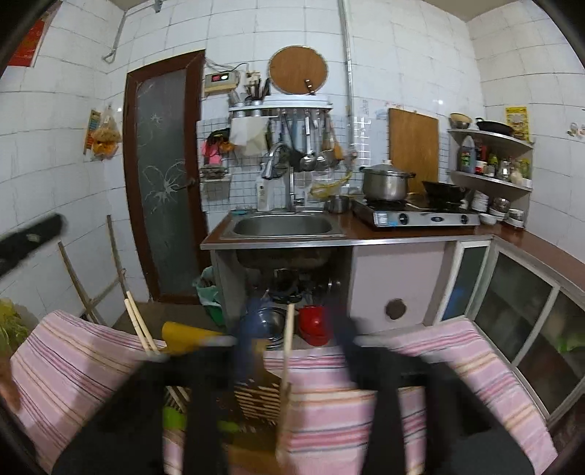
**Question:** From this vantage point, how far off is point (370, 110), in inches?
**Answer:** Its depth is about 48.3 in.

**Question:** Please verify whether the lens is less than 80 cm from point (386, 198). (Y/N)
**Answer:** N

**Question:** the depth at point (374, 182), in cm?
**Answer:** Point (374, 182) sits about 102.1 cm away.

